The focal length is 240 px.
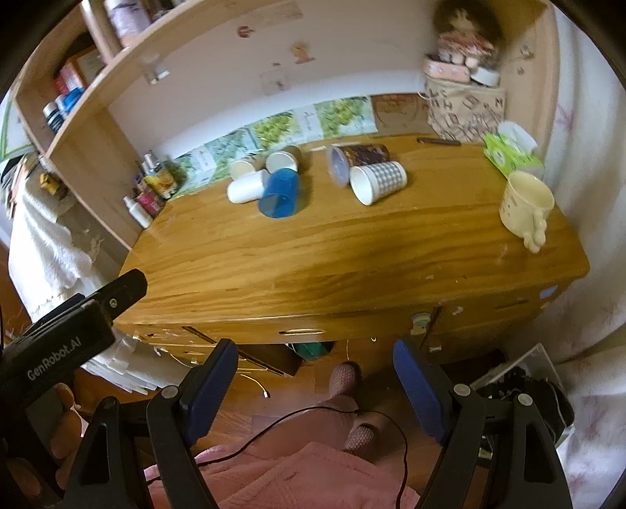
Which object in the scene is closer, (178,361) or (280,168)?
(280,168)

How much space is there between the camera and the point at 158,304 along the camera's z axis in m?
0.44

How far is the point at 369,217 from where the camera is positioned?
1.336 ft

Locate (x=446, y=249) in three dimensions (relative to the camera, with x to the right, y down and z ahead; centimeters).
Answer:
(20.0, -4.1, 33.5)

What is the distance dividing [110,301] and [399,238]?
373mm

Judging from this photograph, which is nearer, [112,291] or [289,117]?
[112,291]

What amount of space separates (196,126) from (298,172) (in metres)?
0.40

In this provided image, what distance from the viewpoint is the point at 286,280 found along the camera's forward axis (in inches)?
15.07

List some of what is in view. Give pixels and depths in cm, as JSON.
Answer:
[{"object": "blue cup", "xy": [281, 192], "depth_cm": 42.4}, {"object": "checked cup", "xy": [377, 180], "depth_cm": 37.5}]

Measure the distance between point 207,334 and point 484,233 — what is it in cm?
56.9

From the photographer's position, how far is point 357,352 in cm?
100.9

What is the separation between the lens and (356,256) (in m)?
0.37

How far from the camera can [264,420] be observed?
0.94 m

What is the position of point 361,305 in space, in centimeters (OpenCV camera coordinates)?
(6.1, 4.0, 32.7)

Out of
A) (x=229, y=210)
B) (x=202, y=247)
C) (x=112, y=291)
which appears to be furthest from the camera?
(x=229, y=210)

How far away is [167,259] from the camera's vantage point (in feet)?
1.69

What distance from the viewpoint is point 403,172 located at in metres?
0.39

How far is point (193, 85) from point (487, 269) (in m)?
0.83
